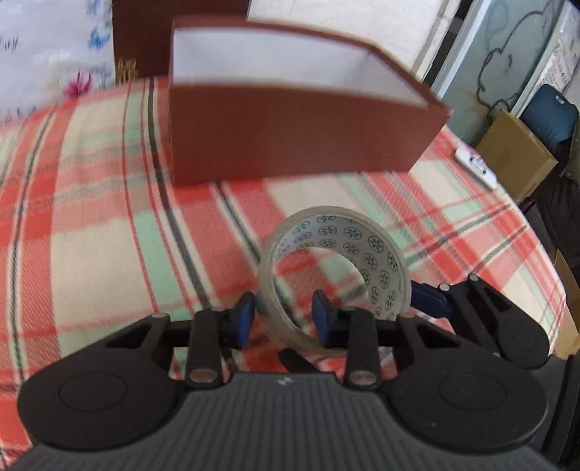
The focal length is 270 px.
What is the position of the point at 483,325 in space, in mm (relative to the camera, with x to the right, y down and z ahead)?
(115, 52, 116)

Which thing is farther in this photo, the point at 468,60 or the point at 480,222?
the point at 468,60

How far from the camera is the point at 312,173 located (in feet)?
0.880

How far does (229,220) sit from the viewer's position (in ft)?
0.713

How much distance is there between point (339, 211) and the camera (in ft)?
0.515

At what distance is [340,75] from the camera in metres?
0.360

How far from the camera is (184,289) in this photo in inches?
6.83

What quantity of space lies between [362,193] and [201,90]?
0.192 meters

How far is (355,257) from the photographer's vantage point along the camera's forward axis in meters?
0.174

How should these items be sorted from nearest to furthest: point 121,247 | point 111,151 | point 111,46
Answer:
point 121,247 → point 111,151 → point 111,46

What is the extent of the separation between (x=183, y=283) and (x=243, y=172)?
0.111 meters

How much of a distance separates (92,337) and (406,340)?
0.177 meters

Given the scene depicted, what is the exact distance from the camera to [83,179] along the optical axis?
0.203 meters

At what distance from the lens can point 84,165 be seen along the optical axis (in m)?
0.212

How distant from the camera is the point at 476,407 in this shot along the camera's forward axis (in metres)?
0.040

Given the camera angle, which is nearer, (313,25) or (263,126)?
(263,126)

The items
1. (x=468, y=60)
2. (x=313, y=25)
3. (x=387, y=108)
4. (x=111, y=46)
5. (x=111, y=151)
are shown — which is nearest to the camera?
(x=387, y=108)

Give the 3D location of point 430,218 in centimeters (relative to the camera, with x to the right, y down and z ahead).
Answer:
(17.5, -1.9, 28.3)

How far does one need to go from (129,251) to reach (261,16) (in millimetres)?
426

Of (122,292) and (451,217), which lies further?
(451,217)

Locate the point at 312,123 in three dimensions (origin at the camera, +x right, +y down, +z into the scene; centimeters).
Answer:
(2.5, -8.9, 20.2)

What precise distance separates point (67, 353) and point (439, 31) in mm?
876

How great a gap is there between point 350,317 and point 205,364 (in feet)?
0.190
